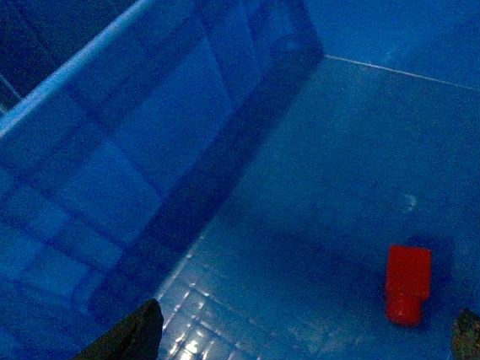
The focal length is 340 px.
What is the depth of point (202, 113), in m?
0.361
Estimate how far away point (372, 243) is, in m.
0.311
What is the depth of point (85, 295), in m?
0.311
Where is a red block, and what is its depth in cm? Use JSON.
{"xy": [409, 282], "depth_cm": 25.7}
